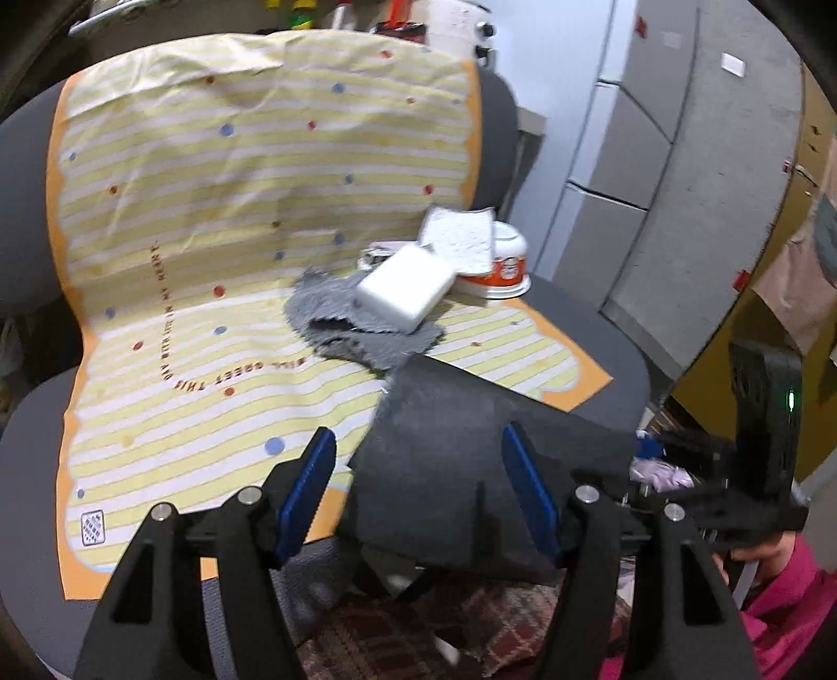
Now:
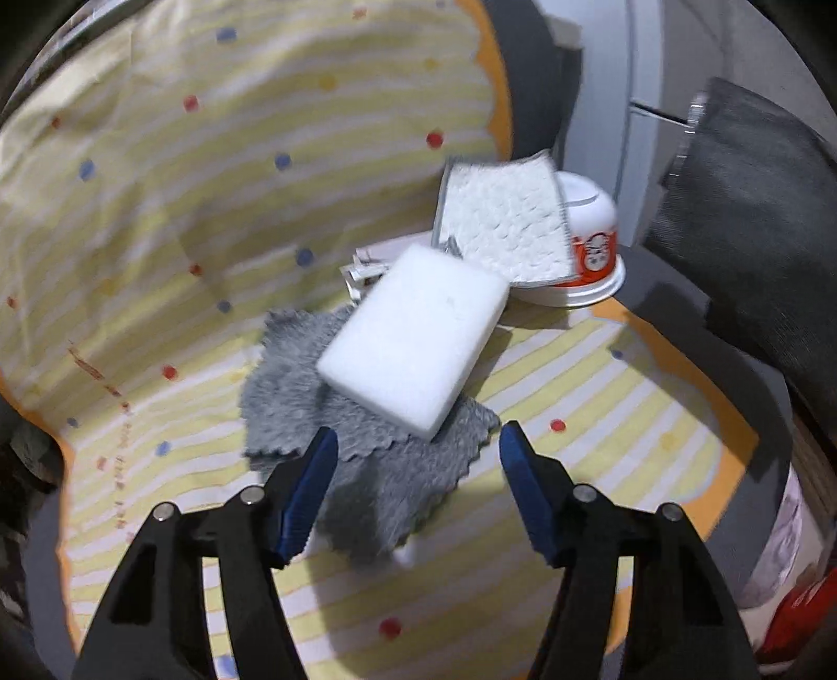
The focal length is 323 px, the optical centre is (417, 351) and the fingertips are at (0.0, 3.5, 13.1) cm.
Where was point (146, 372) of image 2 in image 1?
[201, 286]
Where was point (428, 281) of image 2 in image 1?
[416, 261]
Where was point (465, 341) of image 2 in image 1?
[432, 292]
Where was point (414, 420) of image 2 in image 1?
[408, 317]
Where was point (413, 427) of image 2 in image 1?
[404, 319]
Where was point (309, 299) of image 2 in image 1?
[332, 266]
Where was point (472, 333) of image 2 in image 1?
[436, 289]
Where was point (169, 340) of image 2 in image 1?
[235, 264]
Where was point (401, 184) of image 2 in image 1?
[404, 211]
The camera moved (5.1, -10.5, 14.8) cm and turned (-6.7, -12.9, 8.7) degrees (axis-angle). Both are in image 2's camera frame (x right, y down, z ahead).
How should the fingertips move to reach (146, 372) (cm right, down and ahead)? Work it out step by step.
Same point in image 1: (201, 286)
Lens distortion: too large to triangulate
Depth ≈ 21.8 cm
Right of the camera ≈ -25.0 cm
Down from the camera ≈ 1.9 cm
Offset = (right, down, depth) − fingertips = (-25.0, 1.9, 21.8) − (0.0, 3.5, 13.1) = (-25.0, -1.6, 8.7) cm
Is that point where the fingertips would close? no
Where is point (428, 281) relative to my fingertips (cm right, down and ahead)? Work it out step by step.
Same point in image 1: (416, 261)
Lens distortion: too large to triangulate
Depth ≈ 17.4 cm
Right of the camera = (x − centre x) × depth ÷ focal length = (428 − 417) × 17.4 ÷ 323 = 0.6 cm
Down from the camera = (y − centre y) × depth ÷ focal length = (281 − 351) × 17.4 ÷ 323 = -3.8 cm
Offset = (right, down, depth) − fingertips = (0.6, -3.8, 17.4) − (0.0, 3.5, 13.1) = (0.6, -7.3, 4.3) cm
Is that point where the fingertips would close? no
